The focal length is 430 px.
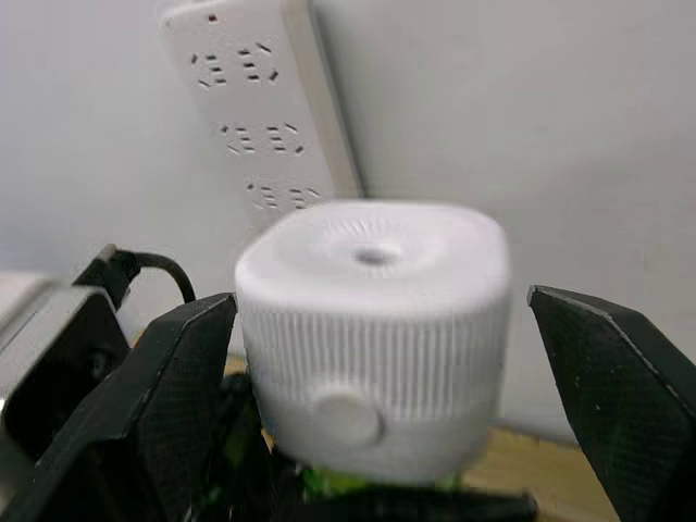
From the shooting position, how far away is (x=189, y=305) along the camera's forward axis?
9.3 centimetres

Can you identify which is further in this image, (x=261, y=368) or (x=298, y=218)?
(x=298, y=218)

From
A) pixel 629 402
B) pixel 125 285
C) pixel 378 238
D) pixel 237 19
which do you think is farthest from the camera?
pixel 237 19

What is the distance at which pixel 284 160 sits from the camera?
0.248 meters

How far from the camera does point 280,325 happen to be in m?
0.077

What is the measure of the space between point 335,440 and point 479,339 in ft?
0.112

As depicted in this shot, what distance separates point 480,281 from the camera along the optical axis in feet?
0.257

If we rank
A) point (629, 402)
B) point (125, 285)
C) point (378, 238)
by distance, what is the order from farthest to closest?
1. point (125, 285)
2. point (378, 238)
3. point (629, 402)

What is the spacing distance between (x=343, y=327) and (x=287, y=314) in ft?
0.034

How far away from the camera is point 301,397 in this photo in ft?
0.272

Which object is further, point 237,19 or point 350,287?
point 237,19

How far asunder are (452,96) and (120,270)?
17.6 cm

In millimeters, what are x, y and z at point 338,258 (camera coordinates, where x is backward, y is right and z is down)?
(-87, -2, 0)

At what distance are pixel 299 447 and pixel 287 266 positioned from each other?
3.8cm

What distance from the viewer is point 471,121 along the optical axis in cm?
22.3

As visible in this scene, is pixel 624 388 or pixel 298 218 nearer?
pixel 624 388

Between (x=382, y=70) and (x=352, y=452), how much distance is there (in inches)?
7.86

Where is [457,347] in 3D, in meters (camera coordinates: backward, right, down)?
(-0.075, 0.019, 0.016)

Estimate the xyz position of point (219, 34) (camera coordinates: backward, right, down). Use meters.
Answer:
(-0.211, -0.064, -0.112)

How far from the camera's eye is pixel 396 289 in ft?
0.239

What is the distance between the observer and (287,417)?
0.288 feet

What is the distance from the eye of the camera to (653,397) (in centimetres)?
6.2

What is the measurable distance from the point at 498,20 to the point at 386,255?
0.521 feet
